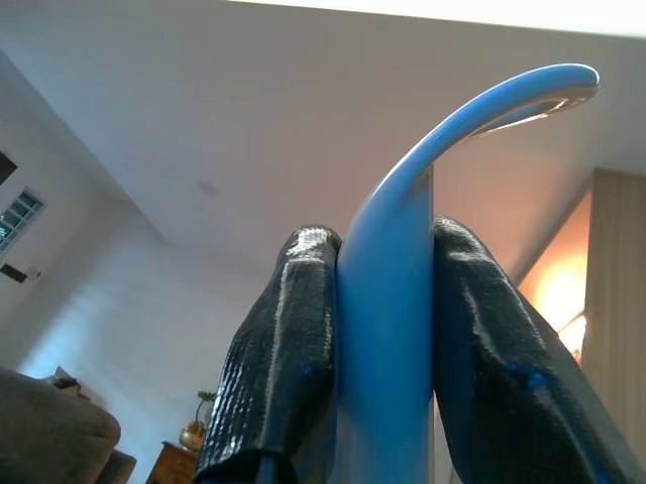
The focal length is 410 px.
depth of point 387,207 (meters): 0.076
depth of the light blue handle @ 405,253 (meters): 0.074
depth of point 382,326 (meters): 0.074
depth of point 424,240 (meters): 0.076
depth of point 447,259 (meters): 0.075
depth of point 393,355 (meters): 0.074
